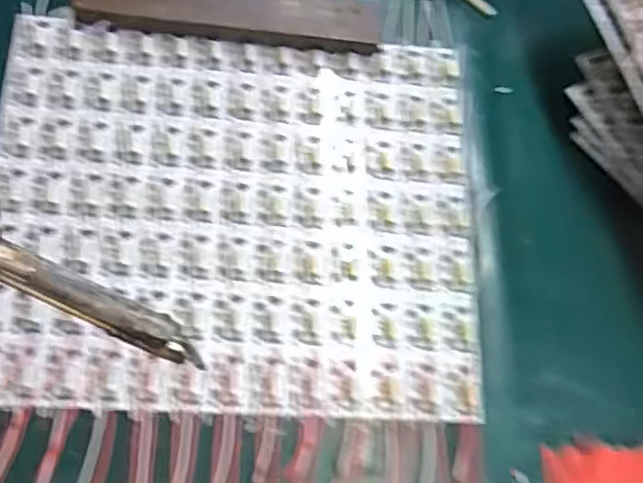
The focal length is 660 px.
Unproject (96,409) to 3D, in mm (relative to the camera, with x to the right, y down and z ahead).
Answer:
(-123, 92, 355)

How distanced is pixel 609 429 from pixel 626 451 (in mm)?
14

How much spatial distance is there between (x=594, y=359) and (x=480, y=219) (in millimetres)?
105

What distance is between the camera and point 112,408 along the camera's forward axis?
356 mm

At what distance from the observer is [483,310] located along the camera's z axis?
1.324ft

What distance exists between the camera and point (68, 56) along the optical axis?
0.413m

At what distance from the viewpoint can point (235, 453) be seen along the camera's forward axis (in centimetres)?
36.0

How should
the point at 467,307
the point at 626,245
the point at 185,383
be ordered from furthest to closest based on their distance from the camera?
the point at 626,245
the point at 467,307
the point at 185,383

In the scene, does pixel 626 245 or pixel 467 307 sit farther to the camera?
pixel 626 245

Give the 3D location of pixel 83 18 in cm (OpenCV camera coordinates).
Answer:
(-15.7, -14.7, 41.7)

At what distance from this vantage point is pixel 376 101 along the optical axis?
1.418 feet

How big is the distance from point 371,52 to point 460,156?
90 mm

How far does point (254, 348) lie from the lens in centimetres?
37.7

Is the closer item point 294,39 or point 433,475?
point 433,475

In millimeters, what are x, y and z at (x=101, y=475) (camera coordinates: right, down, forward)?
(-116, 123, 345)

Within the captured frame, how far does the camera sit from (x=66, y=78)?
41.0 centimetres

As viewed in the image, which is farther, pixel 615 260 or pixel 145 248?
pixel 615 260

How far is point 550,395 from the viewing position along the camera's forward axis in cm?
39.7

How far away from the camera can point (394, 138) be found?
42.7cm

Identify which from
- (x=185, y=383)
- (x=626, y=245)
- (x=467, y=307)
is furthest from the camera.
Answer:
(x=626, y=245)

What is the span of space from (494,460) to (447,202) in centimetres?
15.1

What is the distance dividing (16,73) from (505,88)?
0.322 metres

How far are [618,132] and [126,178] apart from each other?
0.302 m
